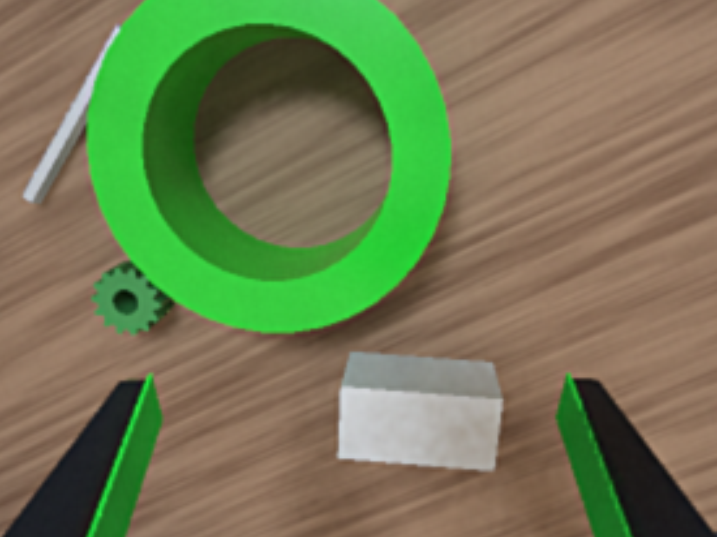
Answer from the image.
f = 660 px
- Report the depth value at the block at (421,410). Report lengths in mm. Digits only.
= 232
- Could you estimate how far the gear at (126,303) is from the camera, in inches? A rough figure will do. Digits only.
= 10
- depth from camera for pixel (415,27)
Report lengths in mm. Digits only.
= 232
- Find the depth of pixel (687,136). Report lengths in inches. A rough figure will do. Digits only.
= 9
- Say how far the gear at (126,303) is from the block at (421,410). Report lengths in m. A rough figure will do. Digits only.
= 0.12
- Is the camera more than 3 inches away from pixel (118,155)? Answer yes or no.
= yes
